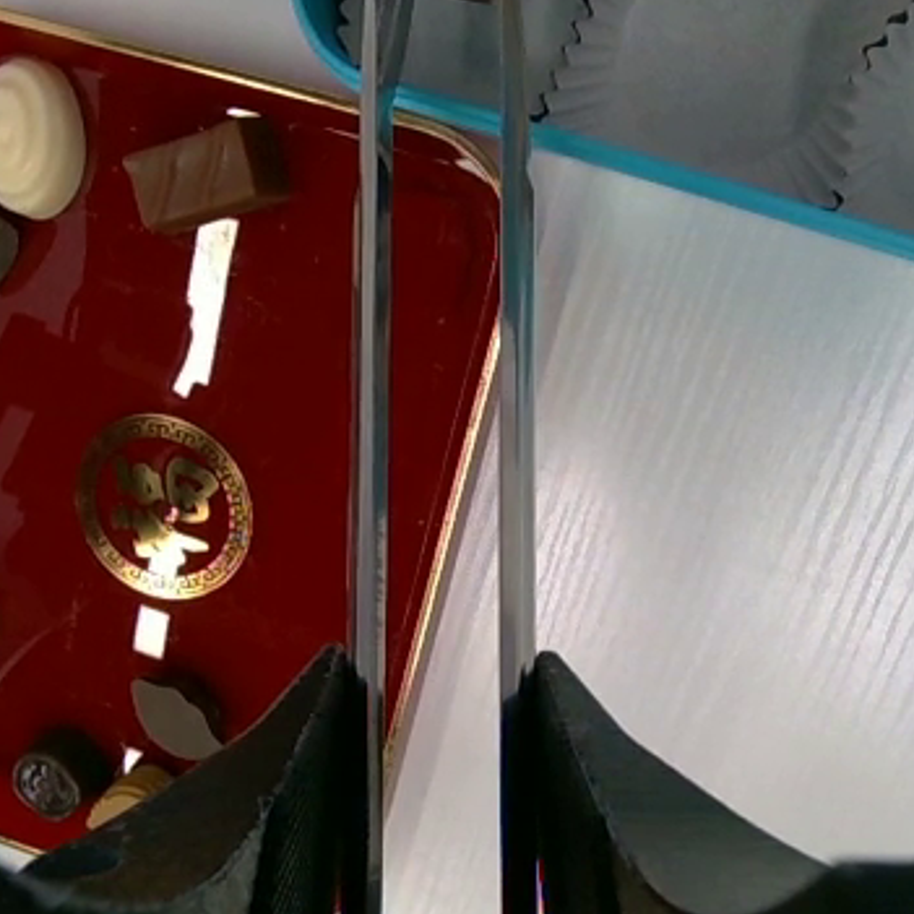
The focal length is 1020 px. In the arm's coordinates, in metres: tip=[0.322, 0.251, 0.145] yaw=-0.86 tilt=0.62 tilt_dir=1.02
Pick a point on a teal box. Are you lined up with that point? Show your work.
Teal box: at (766, 201)
Spot straight below the gripper: (553, 481)
Gap right in the image ≈ 0.045 m
Gap up in the image ≈ 0.068 m
Image right, in the arm's axes = (cos(yaw), sin(yaw)) = (cos(-0.86), sin(-0.86)) = (0.652, -0.758)
Image up, in the arm's axes = (-sin(yaw), cos(yaw)) = (0.758, 0.652)
Move = gap right · image right + gap up · image up = 0.045 · (0.652, -0.758) + 0.068 · (0.758, 0.652) = (0.081, 0.010) m
Target = tip + move = (0.322, 0.251) + (0.081, 0.010) = (0.403, 0.261) m
Distance to move = √(0.081² + 0.010²) = 0.082 m
Lined up (within 0.02 m)? 0.082 ≥ 0.02, so no
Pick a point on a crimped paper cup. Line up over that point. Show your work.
Crimped paper cup: at (717, 37)
Spot straight below the gripper: (553, 481)
Gap right in the image ≈ 0.035 m
Gap up in the image ≈ 0.105 m
Image right, in the arm's axes = (cos(yaw), sin(yaw)) = (cos(-0.86), sin(-0.86)) = (0.652, -0.758)
Image up, in the arm's axes = (-sin(yaw), cos(yaw)) = (0.758, 0.652)
Move = gap right · image right + gap up · image up = 0.035 · (0.652, -0.758) + 0.105 · (0.758, 0.652) = (0.102, 0.042) m
Target = tip + move = (0.322, 0.251) + (0.102, 0.042) = (0.424, 0.293) m
Distance to move = √(0.102² + 0.042²) = 0.110 m
Lined up to begin with (within 0.02 m)? 0.110 ≥ 0.02, so no
